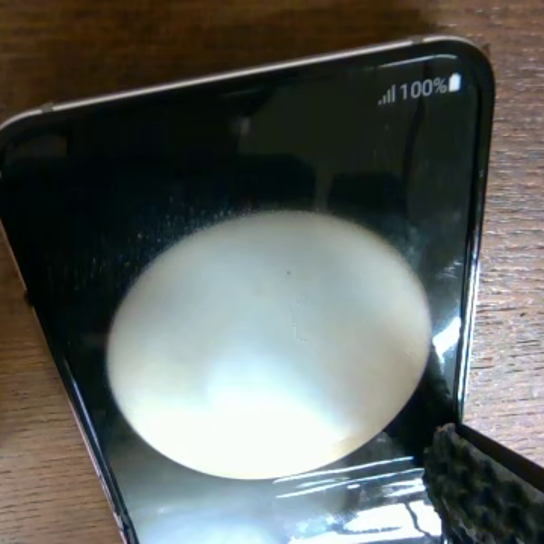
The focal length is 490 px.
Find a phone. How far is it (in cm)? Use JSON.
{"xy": [343, 135], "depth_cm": 7.2}
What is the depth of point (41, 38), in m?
0.07
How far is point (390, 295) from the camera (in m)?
0.08
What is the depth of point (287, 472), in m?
0.10
